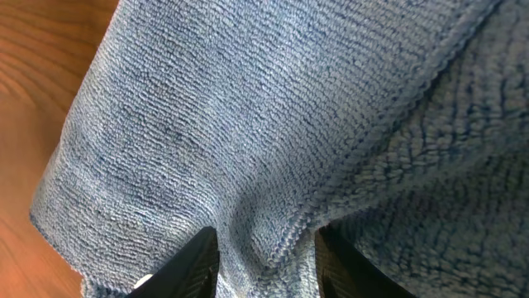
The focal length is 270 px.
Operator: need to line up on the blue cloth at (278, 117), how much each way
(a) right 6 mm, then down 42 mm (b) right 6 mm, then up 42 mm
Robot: (b)
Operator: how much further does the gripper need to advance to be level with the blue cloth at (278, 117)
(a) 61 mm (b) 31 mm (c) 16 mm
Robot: (c)
